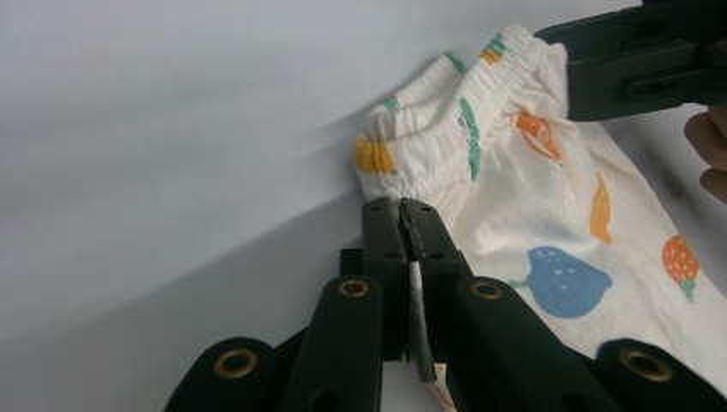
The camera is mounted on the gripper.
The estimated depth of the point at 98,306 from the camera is 8.1 centimetres.
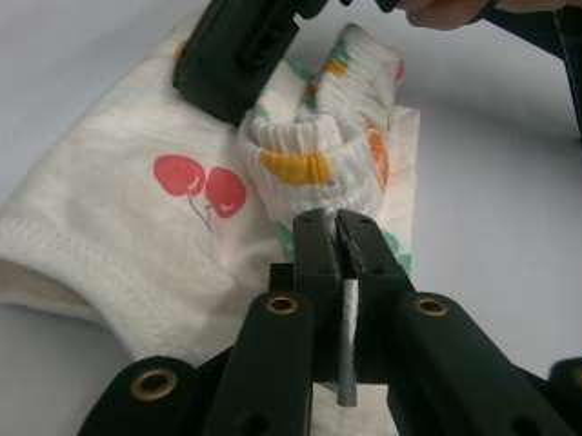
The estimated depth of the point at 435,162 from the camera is 20.0 centimetres.
